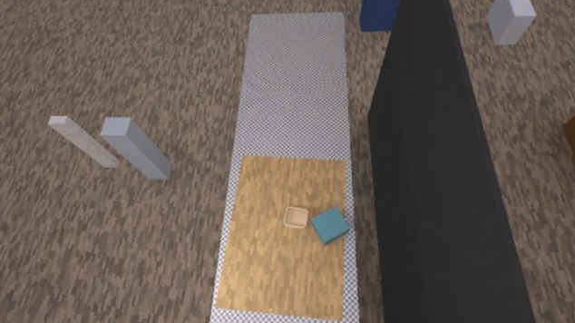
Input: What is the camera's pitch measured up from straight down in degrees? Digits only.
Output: 29
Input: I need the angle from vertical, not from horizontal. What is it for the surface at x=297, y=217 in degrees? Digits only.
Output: 90
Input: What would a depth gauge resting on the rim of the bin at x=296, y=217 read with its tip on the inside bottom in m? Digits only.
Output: 0.02
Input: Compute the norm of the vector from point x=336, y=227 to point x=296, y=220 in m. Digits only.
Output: 0.17
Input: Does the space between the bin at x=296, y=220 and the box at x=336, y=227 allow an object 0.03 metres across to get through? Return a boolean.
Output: false
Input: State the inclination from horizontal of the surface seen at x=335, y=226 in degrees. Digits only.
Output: 0
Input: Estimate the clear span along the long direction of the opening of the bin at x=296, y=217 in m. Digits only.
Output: 0.08
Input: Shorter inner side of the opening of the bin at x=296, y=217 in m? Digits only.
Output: 0.07
